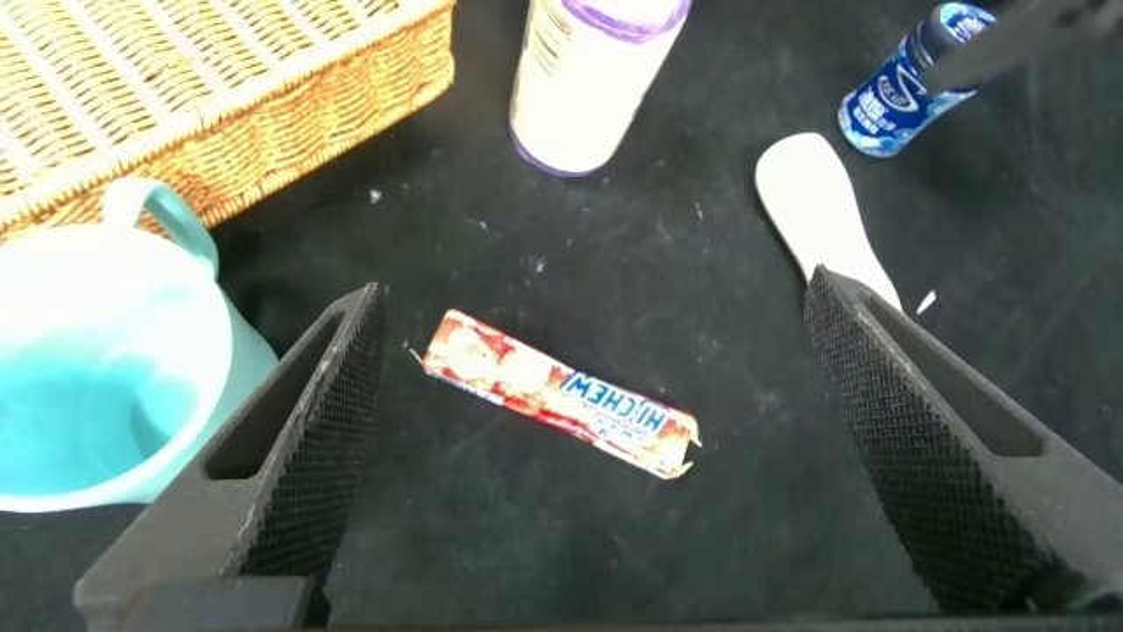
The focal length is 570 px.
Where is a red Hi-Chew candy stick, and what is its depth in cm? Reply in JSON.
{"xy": [478, 359], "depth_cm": 25.4}
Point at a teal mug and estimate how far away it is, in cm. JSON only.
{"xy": [134, 357], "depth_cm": 22.9}
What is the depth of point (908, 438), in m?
0.09
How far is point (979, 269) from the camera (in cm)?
34.8
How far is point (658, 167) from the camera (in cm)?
32.5
